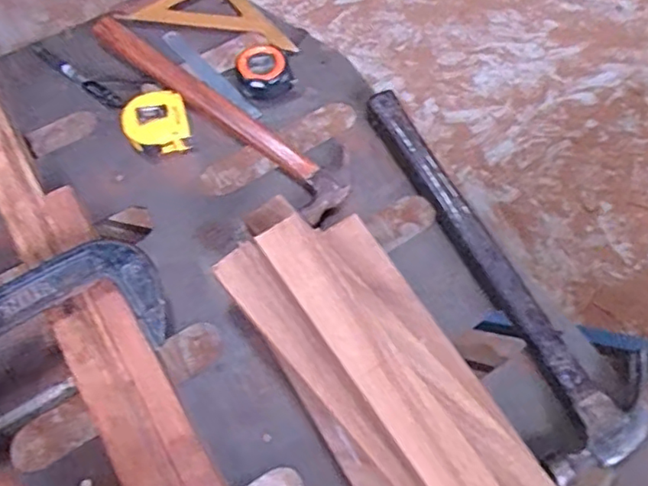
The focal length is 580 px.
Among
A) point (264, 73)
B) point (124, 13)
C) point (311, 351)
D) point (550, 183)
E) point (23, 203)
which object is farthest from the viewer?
point (550, 183)

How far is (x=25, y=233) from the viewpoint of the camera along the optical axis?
0.57 meters

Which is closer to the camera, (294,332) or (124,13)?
(294,332)

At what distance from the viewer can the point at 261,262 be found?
0.51 metres

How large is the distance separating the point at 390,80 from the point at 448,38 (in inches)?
9.63

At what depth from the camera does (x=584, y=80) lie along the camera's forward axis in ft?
5.36

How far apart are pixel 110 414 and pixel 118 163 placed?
10.55 inches

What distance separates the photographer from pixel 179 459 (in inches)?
18.68

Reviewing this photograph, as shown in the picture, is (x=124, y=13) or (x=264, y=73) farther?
(x=124, y=13)

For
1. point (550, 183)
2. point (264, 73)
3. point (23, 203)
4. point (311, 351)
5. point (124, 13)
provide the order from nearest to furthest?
point (311, 351)
point (23, 203)
point (264, 73)
point (124, 13)
point (550, 183)

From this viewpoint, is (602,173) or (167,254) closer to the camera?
(167,254)

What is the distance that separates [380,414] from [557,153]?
1.31 metres

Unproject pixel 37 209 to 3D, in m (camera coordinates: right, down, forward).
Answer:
(-0.274, -0.033, 0.571)

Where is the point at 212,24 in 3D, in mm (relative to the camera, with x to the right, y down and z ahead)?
(-139, -272, 708)

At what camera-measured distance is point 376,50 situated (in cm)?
171.6

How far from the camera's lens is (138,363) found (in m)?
0.51

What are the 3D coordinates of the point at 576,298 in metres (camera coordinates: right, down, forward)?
(0.611, 0.132, 1.401)

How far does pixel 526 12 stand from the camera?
67.84 inches

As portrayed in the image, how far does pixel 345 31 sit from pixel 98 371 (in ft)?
4.84

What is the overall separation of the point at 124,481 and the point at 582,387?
0.38 m

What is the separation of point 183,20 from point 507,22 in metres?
1.30

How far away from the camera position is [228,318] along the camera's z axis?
564mm

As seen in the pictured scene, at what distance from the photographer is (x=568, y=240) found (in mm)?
1461
